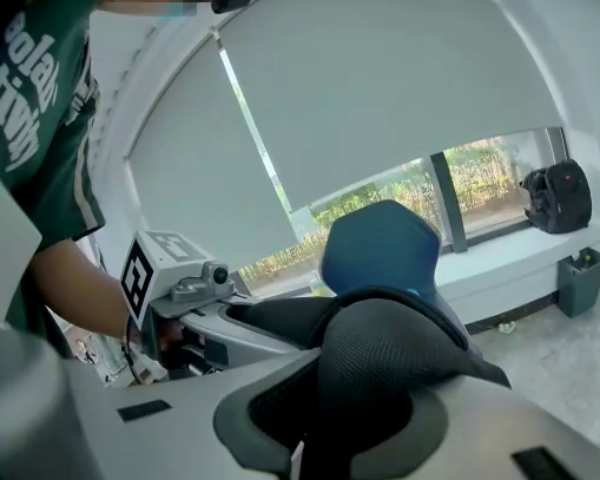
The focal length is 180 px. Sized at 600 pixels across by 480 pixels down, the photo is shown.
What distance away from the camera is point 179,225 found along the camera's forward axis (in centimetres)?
161.5

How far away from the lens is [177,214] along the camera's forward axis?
1588 millimetres

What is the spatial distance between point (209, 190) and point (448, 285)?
1677 millimetres

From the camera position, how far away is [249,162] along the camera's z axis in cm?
113.5

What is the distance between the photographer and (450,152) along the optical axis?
0.786m

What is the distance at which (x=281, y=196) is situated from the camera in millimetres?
1107

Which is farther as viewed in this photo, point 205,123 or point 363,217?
point 205,123

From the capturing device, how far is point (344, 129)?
86.2cm

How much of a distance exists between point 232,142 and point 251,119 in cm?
19.9

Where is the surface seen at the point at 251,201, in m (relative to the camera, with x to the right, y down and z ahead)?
(-0.327, -0.263, 1.202)

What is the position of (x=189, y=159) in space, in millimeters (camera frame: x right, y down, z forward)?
(-927, -670, 1356)

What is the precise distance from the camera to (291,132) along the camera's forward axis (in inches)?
38.42

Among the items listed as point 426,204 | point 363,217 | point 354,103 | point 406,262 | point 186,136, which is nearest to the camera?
point 406,262

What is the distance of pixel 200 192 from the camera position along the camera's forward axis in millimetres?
1383

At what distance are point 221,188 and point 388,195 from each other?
1165mm

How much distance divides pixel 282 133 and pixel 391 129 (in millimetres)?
610

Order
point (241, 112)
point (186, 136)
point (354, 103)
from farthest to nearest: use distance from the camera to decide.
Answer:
point (186, 136) > point (241, 112) > point (354, 103)

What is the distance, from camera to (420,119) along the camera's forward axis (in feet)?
2.284

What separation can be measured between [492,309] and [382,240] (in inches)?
30.47

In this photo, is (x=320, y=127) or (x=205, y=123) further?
(x=205, y=123)

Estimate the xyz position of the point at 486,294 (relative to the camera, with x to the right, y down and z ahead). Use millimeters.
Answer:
(923, 251, 567)

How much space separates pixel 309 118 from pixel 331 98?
16.4 cm

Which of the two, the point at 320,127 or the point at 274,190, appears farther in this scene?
the point at 274,190
